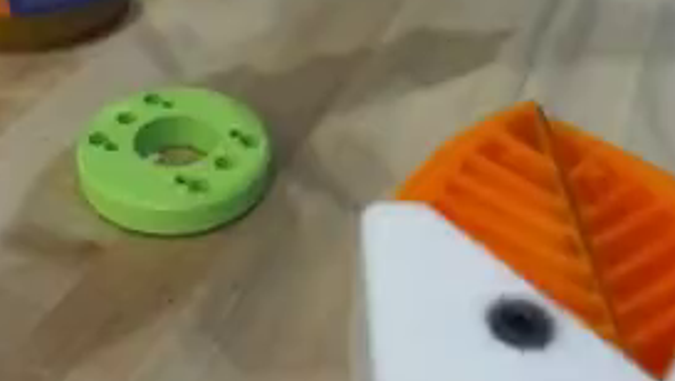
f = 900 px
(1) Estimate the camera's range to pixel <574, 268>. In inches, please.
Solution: approx. 5.3in
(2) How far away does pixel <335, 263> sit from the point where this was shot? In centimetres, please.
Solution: approx. 39.2cm
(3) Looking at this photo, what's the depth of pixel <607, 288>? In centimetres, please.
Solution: approx. 13.3cm
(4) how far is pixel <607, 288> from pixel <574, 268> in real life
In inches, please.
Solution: approx. 0.2in
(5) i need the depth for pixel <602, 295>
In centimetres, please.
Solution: approx. 13.1cm
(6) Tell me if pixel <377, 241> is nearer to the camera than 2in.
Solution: nope
